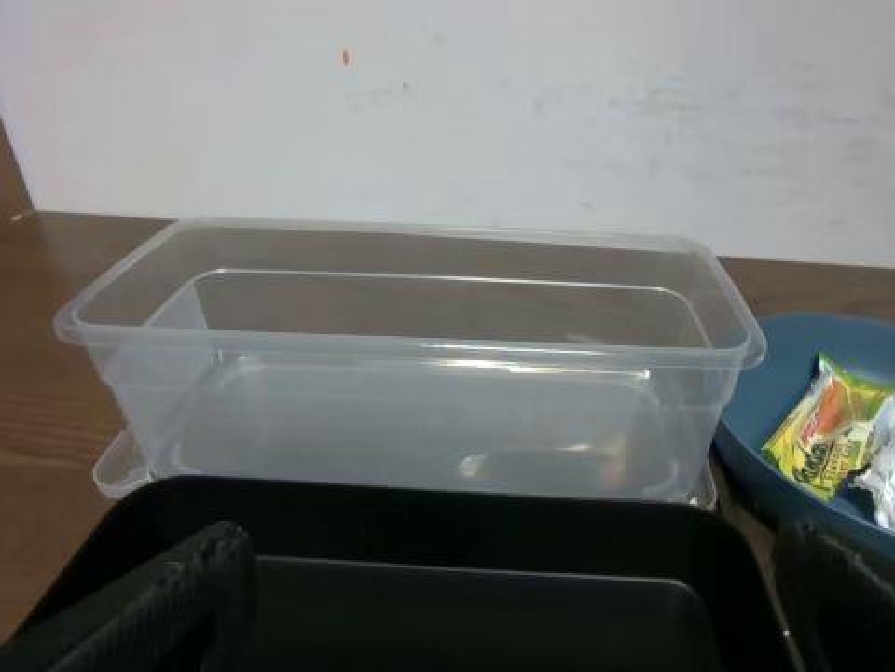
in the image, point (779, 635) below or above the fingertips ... below
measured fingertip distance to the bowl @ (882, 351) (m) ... 0.391
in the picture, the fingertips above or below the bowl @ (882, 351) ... below
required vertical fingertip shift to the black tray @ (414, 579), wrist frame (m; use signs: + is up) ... -0.147
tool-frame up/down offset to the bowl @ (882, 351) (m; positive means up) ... -0.112
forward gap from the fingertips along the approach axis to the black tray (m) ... 0.127
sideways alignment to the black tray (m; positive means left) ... 0.044
